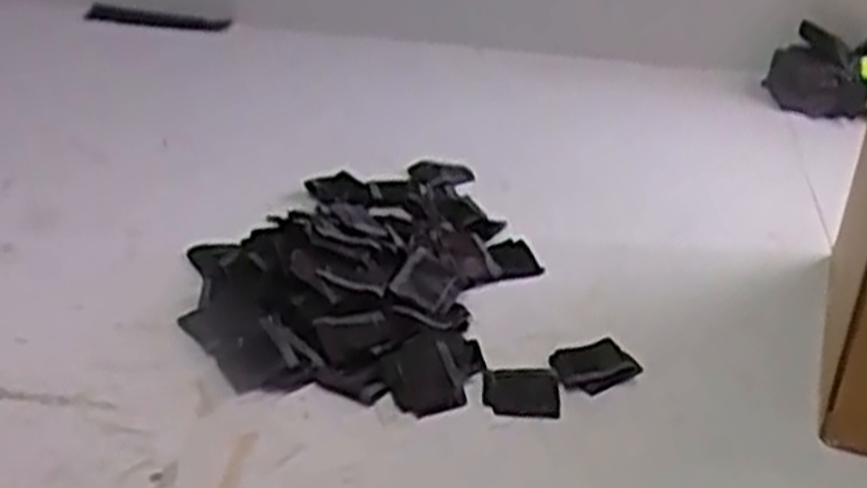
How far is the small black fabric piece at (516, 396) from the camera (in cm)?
75.3
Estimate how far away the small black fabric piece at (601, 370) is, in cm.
78.6
